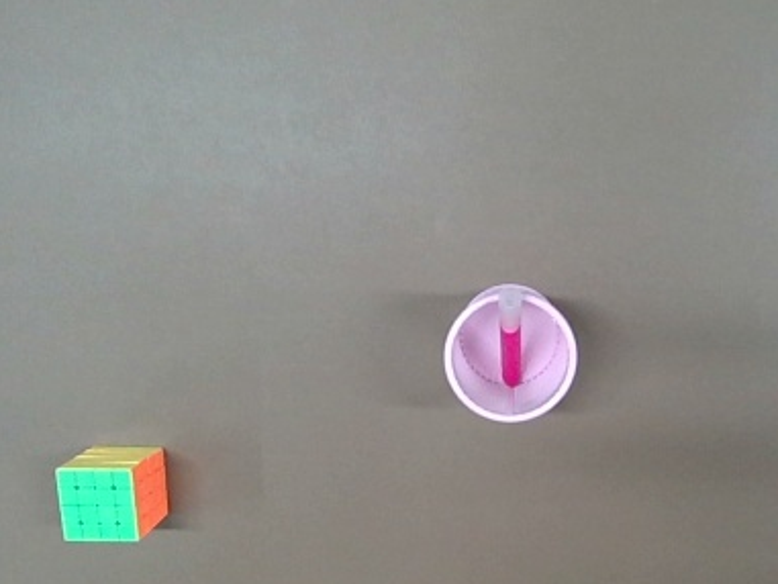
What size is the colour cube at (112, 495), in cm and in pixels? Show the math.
Real size ≈ 7.5 cm
Edges: (109, 448), (116, 540)
Apparent size = √((116 − 109)² + (540 − 448)²) = 92 px
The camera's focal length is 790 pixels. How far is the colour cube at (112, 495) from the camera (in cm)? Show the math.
Distance = focal length × real size / apparent size = 790 × 7.5 / 92 = 64.4 cm
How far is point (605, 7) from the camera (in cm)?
58.2
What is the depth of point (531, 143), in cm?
60.4
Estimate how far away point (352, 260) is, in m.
0.624
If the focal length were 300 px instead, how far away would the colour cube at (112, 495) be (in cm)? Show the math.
Distance = focal length × real size / apparent size = 300 × 7.5 / 92 = 24.5 cm
